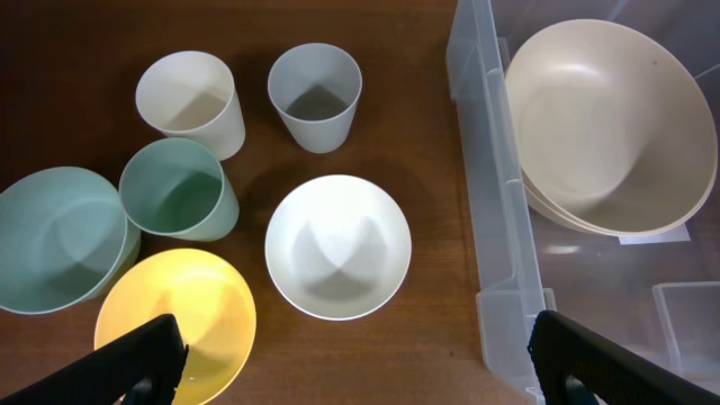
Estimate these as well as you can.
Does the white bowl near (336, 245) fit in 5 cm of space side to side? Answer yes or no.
no

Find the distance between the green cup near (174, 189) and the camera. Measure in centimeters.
33 cm

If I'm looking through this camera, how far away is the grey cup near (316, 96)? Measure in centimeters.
37 cm

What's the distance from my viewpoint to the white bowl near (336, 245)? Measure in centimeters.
34 cm

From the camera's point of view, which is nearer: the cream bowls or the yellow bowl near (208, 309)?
the yellow bowl

